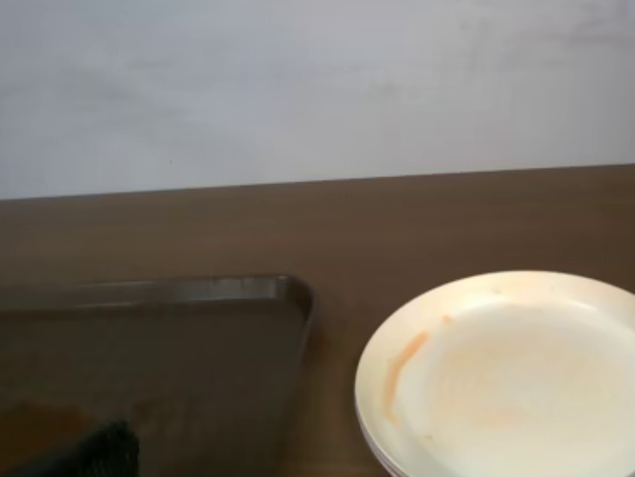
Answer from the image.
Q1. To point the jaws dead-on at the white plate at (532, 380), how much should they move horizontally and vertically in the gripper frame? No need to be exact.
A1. right 8 cm, down 14 cm

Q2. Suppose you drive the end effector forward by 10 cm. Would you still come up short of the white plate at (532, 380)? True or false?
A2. true

